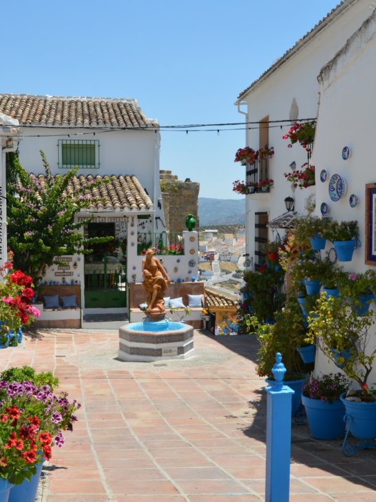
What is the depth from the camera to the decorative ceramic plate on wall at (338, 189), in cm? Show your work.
Edges: (336, 173), (336, 201)
True size parallel to the image plane ≈ 34.7 cm
Size in pixels = 201 − 173 = 28 px
Focal length ≈ 650 px
Distance from the camera = focal length × true size ÷ size in pixels = 650 × 34.7 ÷ 28 = 805.5 cm
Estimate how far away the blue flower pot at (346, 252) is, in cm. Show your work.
Edges: (333, 244), (356, 244)
True size parallel to the image plane ≈ 28.3 cm
Size in pixels = 356 − 333 = 23 px
Distance from the camera = focal length × true size ÷ size in pixels = 650 × 28.3 ÷ 23 = 799.8 cm
